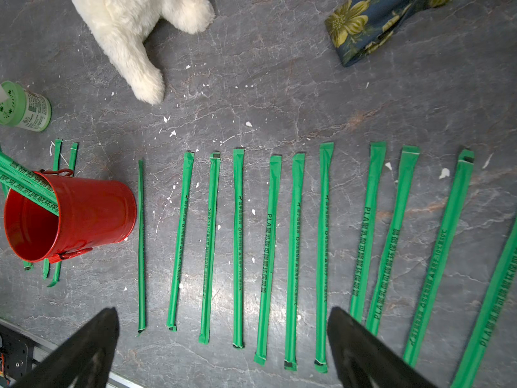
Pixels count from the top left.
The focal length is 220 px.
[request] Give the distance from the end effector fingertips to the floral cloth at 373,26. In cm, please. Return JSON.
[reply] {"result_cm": 28.4}
